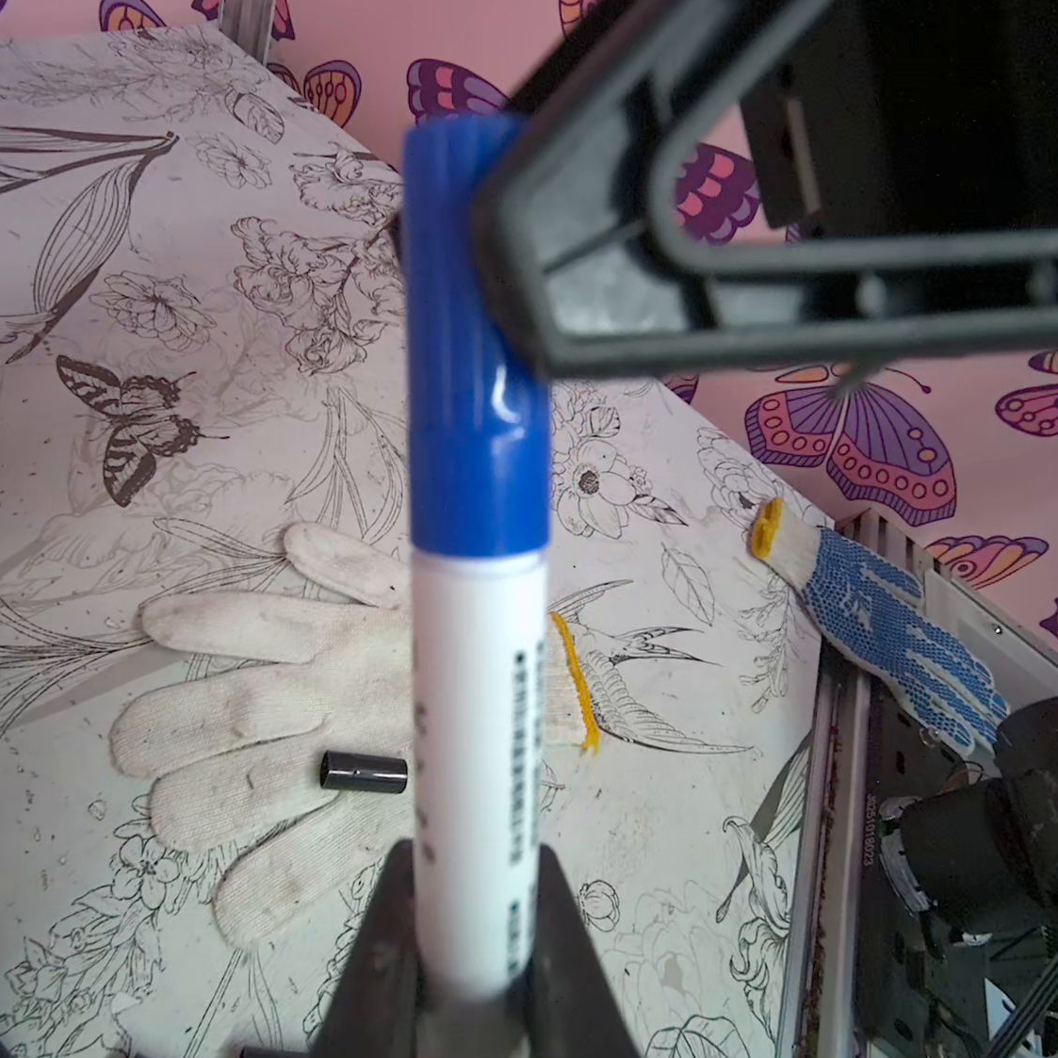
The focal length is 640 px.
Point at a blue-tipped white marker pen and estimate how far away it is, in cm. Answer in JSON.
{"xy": [476, 393], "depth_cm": 5.1}
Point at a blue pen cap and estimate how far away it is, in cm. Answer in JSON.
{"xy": [481, 447], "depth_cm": 5.2}
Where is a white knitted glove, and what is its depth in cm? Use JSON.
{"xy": [231, 738], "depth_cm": 25.4}
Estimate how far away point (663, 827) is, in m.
0.32
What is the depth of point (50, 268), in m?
0.35
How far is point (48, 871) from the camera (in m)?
0.21
